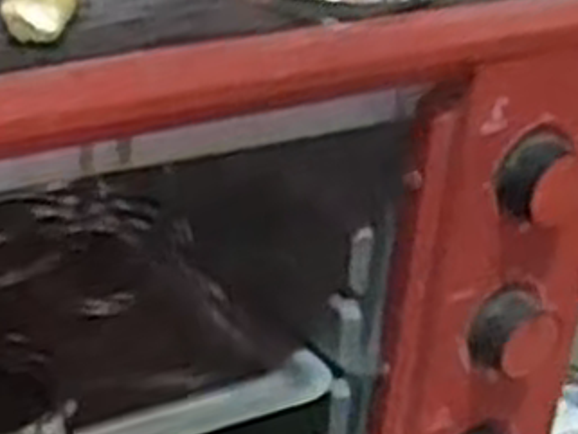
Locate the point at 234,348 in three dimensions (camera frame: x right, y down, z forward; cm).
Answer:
(-2.6, 6.4, 65.6)

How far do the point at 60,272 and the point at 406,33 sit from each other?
266 mm

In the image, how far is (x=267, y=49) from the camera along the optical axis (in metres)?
0.472

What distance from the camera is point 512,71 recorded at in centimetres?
53.4

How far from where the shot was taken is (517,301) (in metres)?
0.580

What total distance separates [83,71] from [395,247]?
0.611 ft

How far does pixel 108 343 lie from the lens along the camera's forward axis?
66.4cm

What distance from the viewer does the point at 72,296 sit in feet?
2.238

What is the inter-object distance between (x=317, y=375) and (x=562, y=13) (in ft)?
0.654

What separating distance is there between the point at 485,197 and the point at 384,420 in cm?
12.1

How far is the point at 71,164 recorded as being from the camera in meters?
0.480

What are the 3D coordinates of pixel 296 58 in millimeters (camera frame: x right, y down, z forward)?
(2, -55, 477)

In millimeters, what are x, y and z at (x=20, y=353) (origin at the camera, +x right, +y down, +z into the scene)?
(-124, 63, 615)

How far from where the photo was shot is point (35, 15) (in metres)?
0.450

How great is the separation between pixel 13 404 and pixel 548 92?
26.9cm

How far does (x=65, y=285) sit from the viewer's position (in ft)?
2.250

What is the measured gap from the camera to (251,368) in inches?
25.88

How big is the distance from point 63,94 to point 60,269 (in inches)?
10.38
